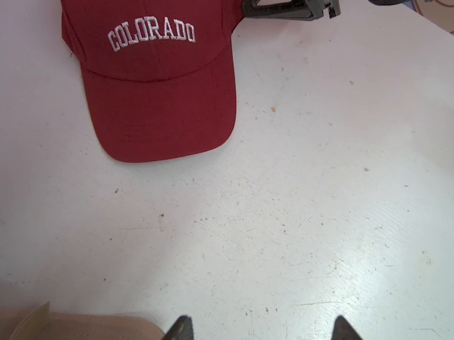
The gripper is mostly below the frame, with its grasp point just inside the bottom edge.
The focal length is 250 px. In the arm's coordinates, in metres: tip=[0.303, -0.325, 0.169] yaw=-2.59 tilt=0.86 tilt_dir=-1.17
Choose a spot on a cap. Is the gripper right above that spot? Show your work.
Cap: pixel (148, 23)
Going straight down, the gripper lands at: (231, 309)
Gap right in the image ≈ -0.091 m
Gap up in the image ≈ 0.231 m
Image right, in the arm's axes = (cos(yaw), sin(yaw)) = (cos(-2.59), sin(-2.59)) = (-0.852, -0.524)
Image up, in the arm's axes = (-sin(yaw), cos(yaw)) = (0.524, -0.852)
Move = gap right × image right + gap up × image up = -0.091 × (-0.852, -0.524) + 0.231 × (0.524, -0.852) = (0.199, -0.149) m
New position = tip + move = (0.303, -0.325) + (0.199, -0.149) = (0.502, -0.474) m
Distance to move = √(0.199² + (-0.149)²) = 0.249 m
Lined up (within 0.02 m)? 0.249 ≥ 0.02, so no
